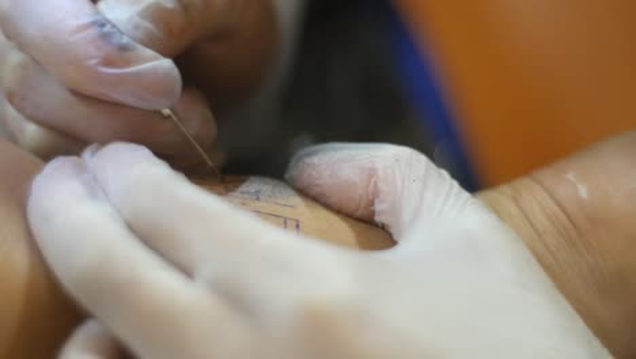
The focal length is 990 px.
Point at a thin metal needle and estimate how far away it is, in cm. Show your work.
Position in the image: (192, 142)
Edges: (165, 109), (220, 177)
Apparent size = √((220 - 165)² + (177 - 109)²) = 87 px
Actual size ≈ 2.6 cm
Distance from the camera = focal length · actual size / apparent size = 990 · 2.6 / 87 = 29.6 cm
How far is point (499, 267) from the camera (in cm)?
27.3
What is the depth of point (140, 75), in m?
0.278
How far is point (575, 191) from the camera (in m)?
0.327
